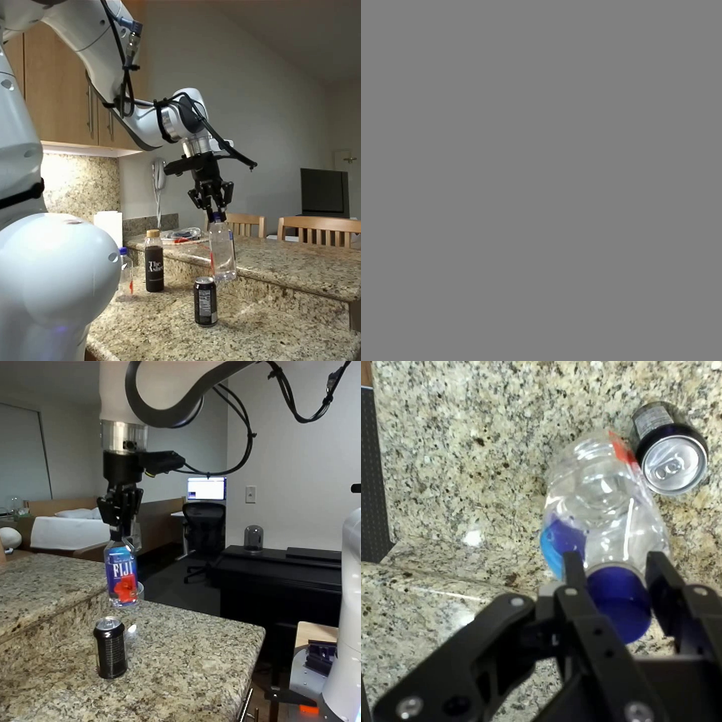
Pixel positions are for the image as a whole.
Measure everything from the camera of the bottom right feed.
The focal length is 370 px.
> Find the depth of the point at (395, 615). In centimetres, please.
Roughly 46.4 cm
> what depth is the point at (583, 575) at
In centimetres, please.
Roughly 14.3 cm
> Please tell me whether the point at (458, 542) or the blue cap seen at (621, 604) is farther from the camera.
The point at (458, 542)
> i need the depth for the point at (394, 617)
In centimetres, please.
Roughly 46.4 cm
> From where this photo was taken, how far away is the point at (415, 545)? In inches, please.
Roughly 20.5 in
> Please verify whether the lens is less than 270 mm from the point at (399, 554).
No
